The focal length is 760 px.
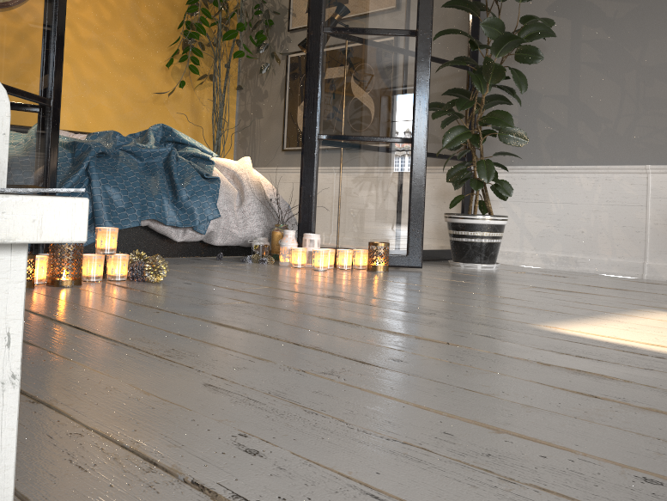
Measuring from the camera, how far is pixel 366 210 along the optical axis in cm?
388

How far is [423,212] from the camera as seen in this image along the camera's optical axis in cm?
385

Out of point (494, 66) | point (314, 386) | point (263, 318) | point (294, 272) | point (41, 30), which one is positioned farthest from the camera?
point (494, 66)

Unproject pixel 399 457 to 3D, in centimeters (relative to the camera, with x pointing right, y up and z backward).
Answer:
(9, -27, -101)

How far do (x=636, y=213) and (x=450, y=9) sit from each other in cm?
167

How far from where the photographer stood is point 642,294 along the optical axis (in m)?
3.15

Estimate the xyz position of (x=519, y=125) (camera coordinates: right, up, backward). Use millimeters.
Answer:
(1133, 755, -4527)

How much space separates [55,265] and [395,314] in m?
1.18

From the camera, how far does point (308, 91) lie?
385 cm

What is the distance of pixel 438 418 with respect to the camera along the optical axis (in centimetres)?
120

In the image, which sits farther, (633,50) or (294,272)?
(633,50)

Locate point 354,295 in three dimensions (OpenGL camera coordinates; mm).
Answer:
(77, -157, -2730)

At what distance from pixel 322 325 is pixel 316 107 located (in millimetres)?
2038

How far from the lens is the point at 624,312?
2.54 metres

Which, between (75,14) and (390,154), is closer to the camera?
(390,154)

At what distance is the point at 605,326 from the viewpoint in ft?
7.20

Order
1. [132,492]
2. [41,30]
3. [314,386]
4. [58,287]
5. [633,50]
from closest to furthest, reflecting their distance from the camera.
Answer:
[132,492] → [314,386] → [58,287] → [41,30] → [633,50]

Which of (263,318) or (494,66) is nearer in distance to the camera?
(263,318)

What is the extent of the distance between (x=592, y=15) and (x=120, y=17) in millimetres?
3660

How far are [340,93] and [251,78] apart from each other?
2.92 metres

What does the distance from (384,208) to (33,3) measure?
1.89 metres

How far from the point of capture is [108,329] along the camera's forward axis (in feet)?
6.10

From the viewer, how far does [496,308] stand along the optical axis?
2.52 meters
